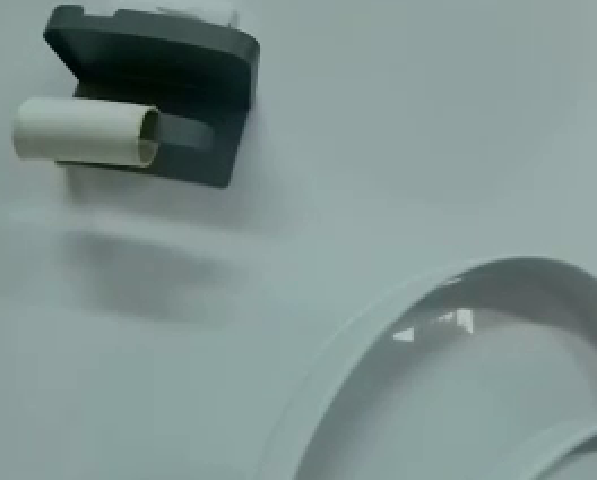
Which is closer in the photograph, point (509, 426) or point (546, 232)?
point (509, 426)

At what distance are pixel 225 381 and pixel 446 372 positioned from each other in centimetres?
23.5

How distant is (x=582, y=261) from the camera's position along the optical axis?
15.49 inches

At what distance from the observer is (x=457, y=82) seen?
38.3cm

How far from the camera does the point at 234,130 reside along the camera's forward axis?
340 mm

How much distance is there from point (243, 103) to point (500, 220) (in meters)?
0.306

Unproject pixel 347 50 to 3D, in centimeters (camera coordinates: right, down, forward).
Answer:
(3.8, -19.9, 36.8)

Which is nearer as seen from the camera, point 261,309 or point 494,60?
point 261,309

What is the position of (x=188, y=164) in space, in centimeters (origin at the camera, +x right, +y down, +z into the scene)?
(-9.6, -6.6, 32.8)

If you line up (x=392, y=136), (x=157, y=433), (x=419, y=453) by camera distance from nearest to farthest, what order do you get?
(x=419, y=453) < (x=157, y=433) < (x=392, y=136)

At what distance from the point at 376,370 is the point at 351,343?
26mm

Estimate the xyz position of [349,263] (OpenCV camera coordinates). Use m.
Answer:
(0.049, 0.023, 0.350)

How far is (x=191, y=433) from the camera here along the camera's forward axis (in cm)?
31.7

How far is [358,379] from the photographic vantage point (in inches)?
5.50

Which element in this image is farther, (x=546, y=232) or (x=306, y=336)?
(x=546, y=232)

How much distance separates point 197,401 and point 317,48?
0.361m

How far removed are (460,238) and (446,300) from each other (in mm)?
240

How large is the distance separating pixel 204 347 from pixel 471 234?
0.308 m

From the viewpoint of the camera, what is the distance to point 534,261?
152 millimetres

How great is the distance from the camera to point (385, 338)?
0.147 meters

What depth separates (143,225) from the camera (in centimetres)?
33.3

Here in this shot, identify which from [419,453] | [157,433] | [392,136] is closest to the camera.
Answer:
[419,453]

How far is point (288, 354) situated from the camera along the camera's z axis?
0.333 m
